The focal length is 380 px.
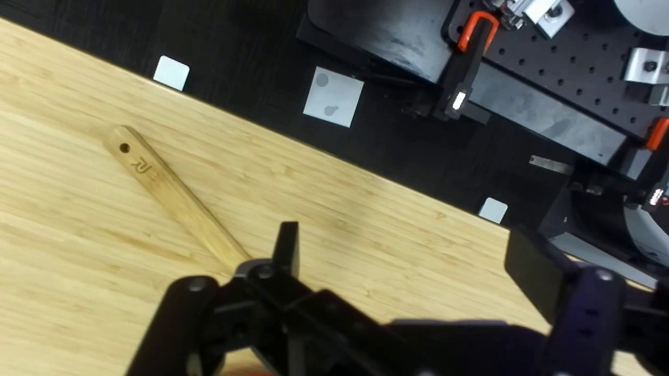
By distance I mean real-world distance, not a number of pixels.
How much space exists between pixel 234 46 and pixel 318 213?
0.952 metres

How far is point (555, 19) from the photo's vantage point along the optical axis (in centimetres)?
38.8

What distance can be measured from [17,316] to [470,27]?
49.5 cm

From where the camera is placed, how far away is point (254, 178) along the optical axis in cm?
32.1

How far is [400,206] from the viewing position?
34.0 centimetres

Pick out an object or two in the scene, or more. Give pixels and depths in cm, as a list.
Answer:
- handle (180, 201): 31.1 cm

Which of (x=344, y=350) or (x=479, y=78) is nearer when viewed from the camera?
(x=344, y=350)

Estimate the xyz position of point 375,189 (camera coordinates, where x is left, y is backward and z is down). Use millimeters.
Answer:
(-35, -334, 0)

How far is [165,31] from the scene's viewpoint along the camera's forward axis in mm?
1102

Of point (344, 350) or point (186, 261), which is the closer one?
point (344, 350)

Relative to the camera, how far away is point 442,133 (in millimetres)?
1263

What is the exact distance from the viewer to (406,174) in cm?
128.5

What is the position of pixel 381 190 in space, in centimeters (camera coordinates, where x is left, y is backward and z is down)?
(-4.1, -33.4, 0.1)

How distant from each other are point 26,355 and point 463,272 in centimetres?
40.4

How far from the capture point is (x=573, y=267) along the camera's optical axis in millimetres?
125

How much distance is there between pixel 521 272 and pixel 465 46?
11.93 inches

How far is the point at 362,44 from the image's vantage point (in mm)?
390

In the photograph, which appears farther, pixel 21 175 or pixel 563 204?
pixel 563 204
